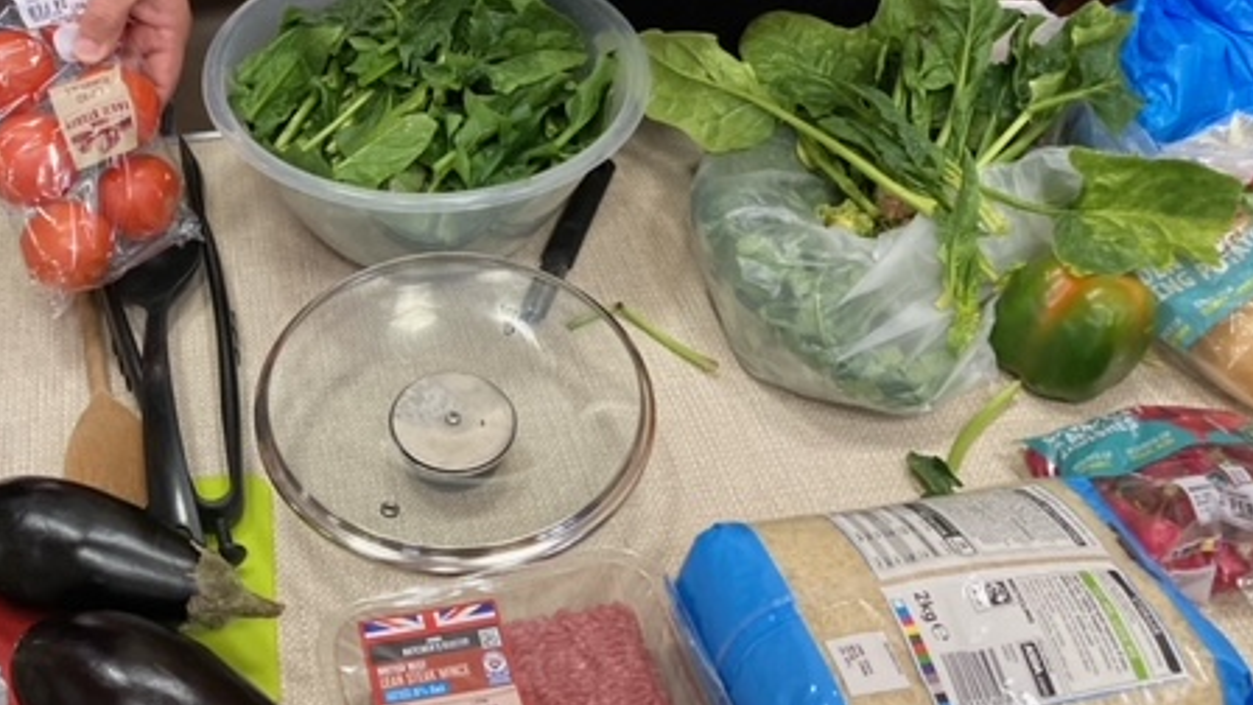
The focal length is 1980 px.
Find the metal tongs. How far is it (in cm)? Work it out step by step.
Pixel: (160, 395)
Opposite edges: (183, 138), (199, 541)
Size in pixels = sqrt((199 - 183)**2 + (541 - 138)**2) = 403 px
True size ~ 23.8 cm
Distance from the camera = focal length * true size / size in pixels = 1980 * 23.8 / 403 = 116.9 cm
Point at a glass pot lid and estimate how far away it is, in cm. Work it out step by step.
Pixel: (454, 412)
Opposite edges: (255, 412), (653, 415)
Size in pixels = sqrt((653 - 255)**2 + (415 - 412)**2) = 398 px
True size ~ 24.2 cm
Distance from the camera = focal length * true size / size in pixels = 1980 * 24.2 / 398 = 120.4 cm
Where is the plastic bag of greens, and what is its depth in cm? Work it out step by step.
Pixel: (848, 281)
Opposite edges: (703, 261), (988, 309)
Size in pixels = sqrt((988 - 703)**2 + (309 - 261)**2) = 289 px
True size ~ 17.6 cm
Distance from the camera = focal length * true size / size in pixels = 1980 * 17.6 / 289 = 120.6 cm
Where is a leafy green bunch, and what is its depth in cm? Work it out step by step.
Pixel: (946, 121)
Opposite edges: (644, 37), (1237, 200)
Size in pixels = sqrt((1237 - 644)**2 + (200 - 37)**2) = 615 px
True size ~ 40.2 cm
Distance from the camera = focal length * true size / size in pixels = 1980 * 40.2 / 615 = 129.4 cm
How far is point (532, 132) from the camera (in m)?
1.305
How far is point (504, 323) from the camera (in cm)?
126.7
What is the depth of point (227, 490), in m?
1.182
